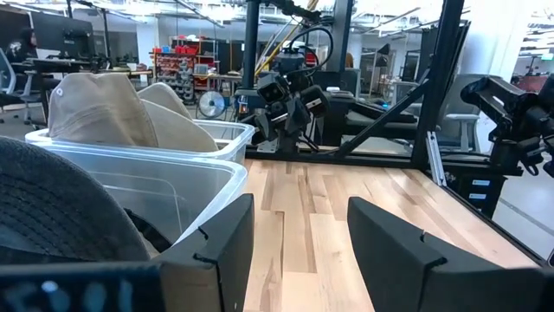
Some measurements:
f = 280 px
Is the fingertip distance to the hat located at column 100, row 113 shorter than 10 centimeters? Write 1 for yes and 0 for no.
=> 0
